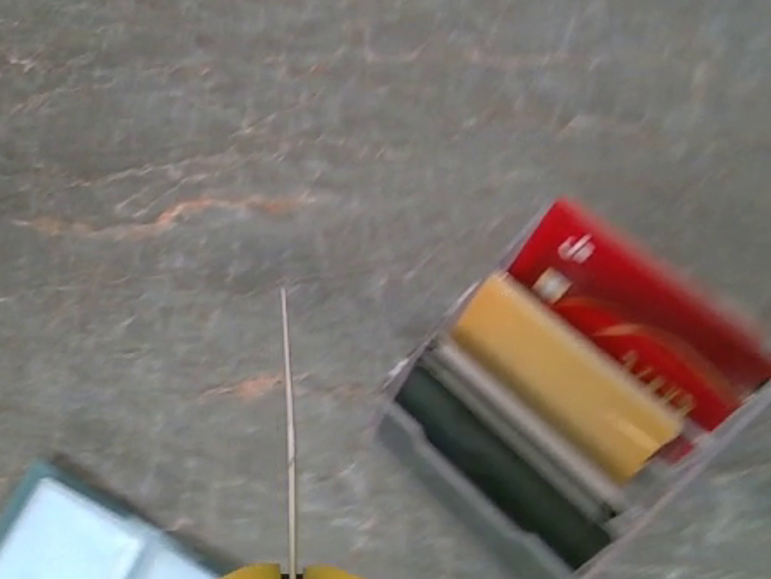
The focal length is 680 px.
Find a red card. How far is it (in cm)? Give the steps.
Location: (630, 305)
Endpoints: (534, 233), (745, 395)
Apparent size = sqrt((745 - 534)**2 + (395 - 233)**2) = 266 px
Physical size ~ 9.2 cm
Depth = focal length * physical size / apparent size = 680 * 9.2 / 266 = 23.5 cm
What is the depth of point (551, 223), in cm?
25.6
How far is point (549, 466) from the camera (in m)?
0.24
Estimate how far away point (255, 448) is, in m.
0.32
